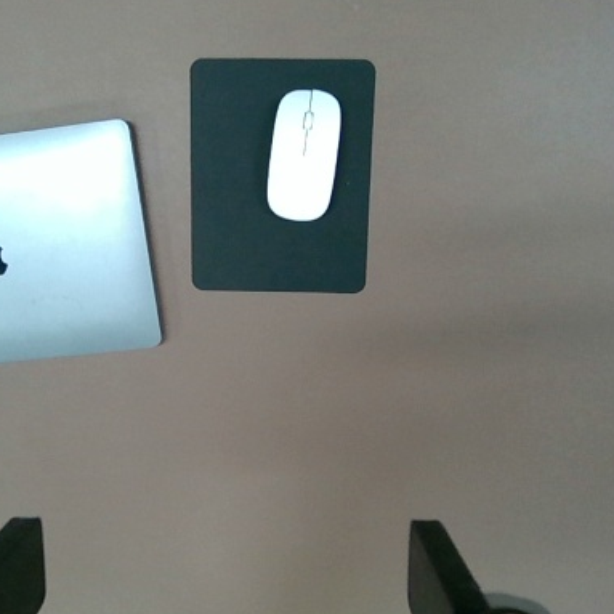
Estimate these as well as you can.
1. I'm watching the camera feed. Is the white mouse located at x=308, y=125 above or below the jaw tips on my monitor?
Above.
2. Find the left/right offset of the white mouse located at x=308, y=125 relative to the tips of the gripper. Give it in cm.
Right by 4.8 centimeters.
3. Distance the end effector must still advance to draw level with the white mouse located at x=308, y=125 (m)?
0.395 meters.
